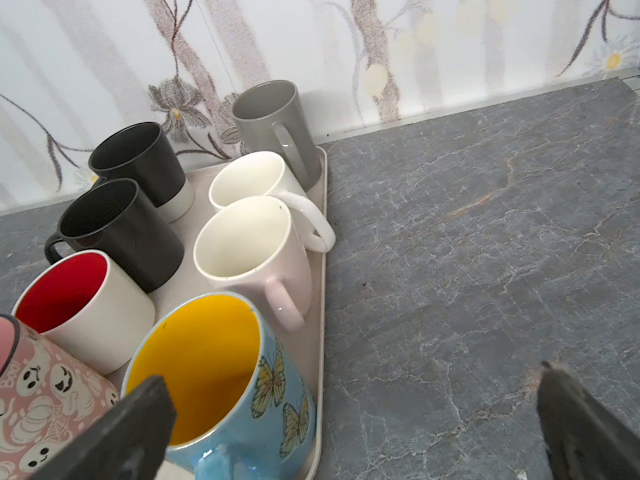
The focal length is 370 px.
Prompt: What's the forward offset of the white mug at (257,174) from the fingertips along the tool axis?
(A) 0.209 metres (B) 0.592 metres (C) 0.296 metres (D) 0.419 metres
Response: C

Prompt: What's the lateral misalignment of the white mug at (257,174) relative to the jaws?
(A) right by 0.097 metres (B) left by 0.097 metres
Response: B

